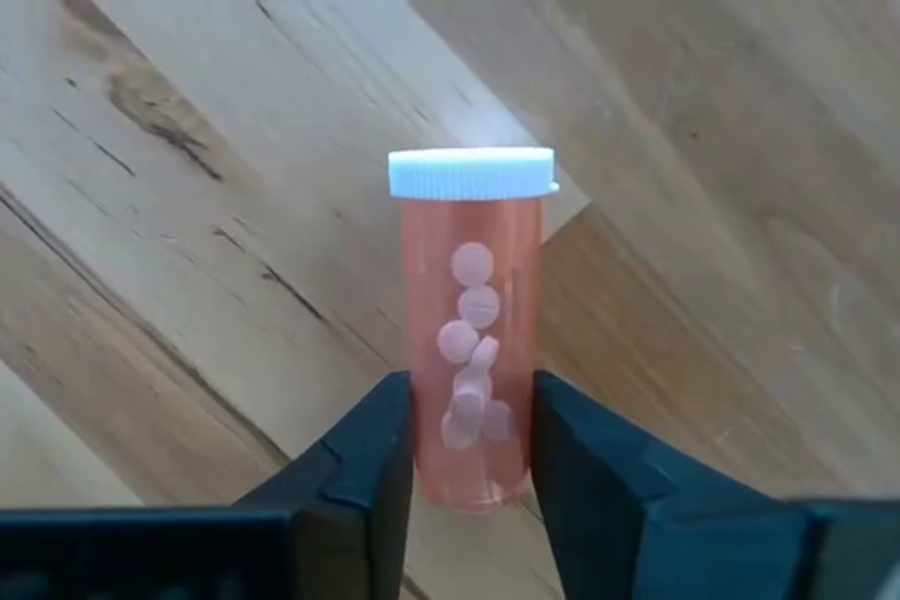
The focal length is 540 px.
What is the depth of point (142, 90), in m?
0.11
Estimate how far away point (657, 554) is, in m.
0.06
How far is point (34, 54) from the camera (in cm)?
11.2
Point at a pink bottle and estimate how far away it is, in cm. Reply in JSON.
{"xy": [470, 190], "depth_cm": 8.2}
